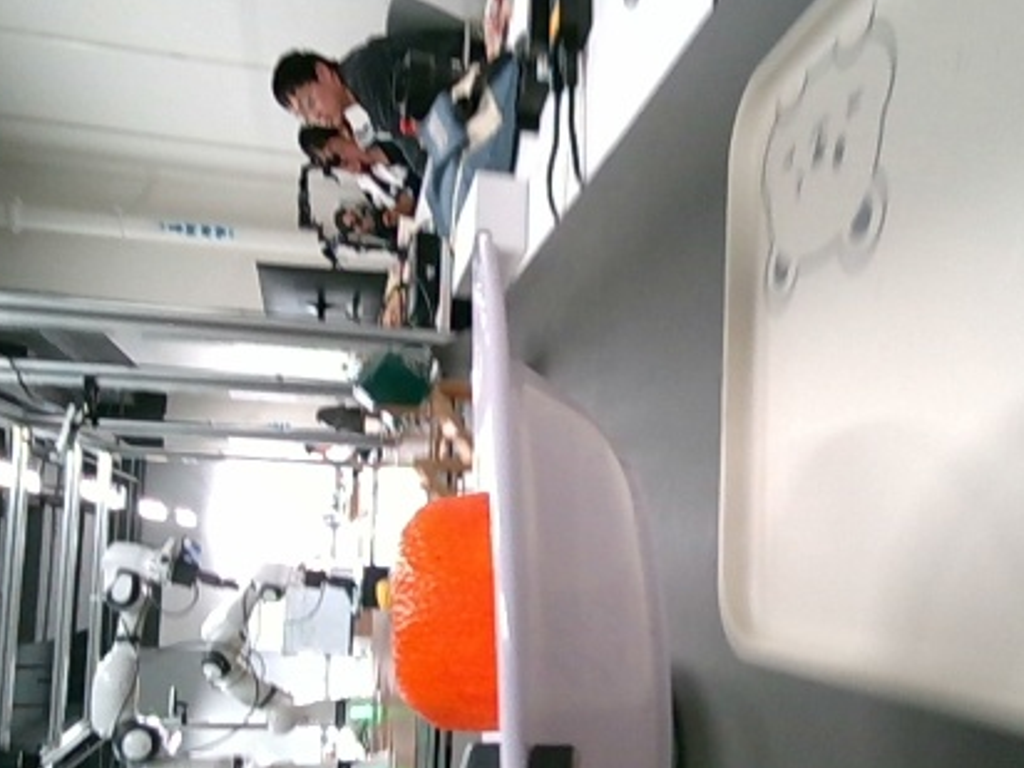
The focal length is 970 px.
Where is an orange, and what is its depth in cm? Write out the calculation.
Position in the image: (446, 657)
Opposite edges: (438, 501), (447, 727)
Span in pixels = sqrt((447 - 438)^2 + (727 - 501)^2) = 226 px
True span: about 5.7 cm
Distance from the camera = focal length * true span / span in pixels = 970 * 5.7 / 226 = 24.5 cm
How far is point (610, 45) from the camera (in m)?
0.80
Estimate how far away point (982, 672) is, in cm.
28.4
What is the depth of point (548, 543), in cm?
17.3
